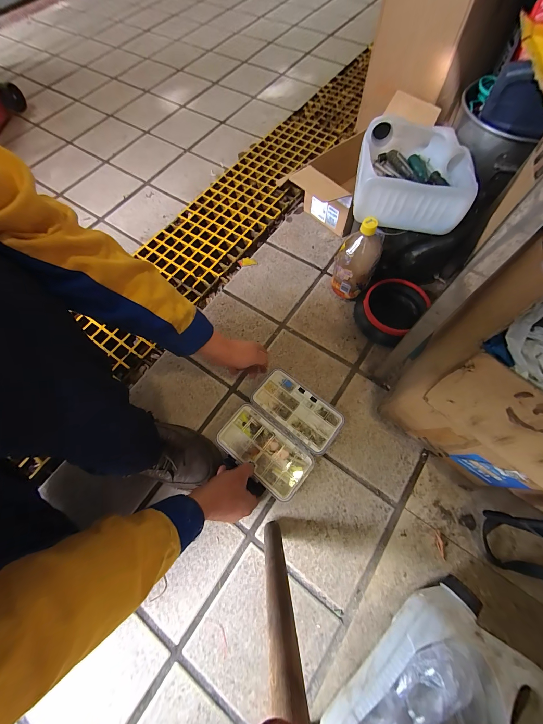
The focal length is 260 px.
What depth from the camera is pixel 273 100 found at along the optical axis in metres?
1.085

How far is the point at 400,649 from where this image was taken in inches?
15.15

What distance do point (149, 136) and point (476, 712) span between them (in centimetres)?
173.2

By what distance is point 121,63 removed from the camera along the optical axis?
133.3 cm

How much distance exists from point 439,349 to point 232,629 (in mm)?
581

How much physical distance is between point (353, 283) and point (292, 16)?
1.791 metres

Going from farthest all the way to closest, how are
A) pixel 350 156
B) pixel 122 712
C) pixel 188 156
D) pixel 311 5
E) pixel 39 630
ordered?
pixel 311 5 → pixel 188 156 → pixel 350 156 → pixel 122 712 → pixel 39 630

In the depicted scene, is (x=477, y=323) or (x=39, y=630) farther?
(x=477, y=323)

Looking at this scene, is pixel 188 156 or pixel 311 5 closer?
pixel 188 156

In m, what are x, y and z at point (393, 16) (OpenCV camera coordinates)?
(0.330, -0.930, 0.703)

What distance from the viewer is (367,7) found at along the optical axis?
4.488ft

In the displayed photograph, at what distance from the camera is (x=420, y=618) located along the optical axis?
1.306 feet

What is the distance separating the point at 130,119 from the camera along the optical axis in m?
1.073

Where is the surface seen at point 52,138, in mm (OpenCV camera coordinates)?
(-912, -932, 1089)

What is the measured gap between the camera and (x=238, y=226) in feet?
2.667

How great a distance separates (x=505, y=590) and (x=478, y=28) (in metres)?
1.306

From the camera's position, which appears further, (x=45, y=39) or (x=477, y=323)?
(x=45, y=39)

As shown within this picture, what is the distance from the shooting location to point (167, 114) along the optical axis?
3.541 ft

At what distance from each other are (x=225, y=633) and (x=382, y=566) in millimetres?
301

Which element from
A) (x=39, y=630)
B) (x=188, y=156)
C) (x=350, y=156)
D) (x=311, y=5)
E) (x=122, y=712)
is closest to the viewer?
(x=39, y=630)

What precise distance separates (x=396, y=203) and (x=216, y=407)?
0.558 metres

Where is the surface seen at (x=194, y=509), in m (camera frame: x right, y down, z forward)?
(-0.110, 0.210, 0.372)

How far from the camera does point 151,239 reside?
2.665 ft
